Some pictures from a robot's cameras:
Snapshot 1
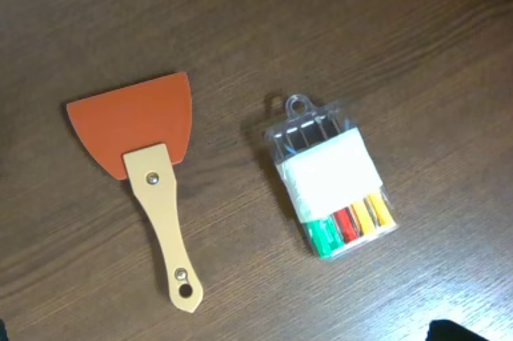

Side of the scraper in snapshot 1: left.
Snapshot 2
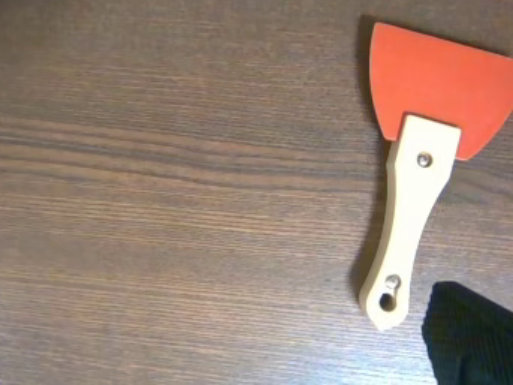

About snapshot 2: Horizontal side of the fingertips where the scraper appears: right
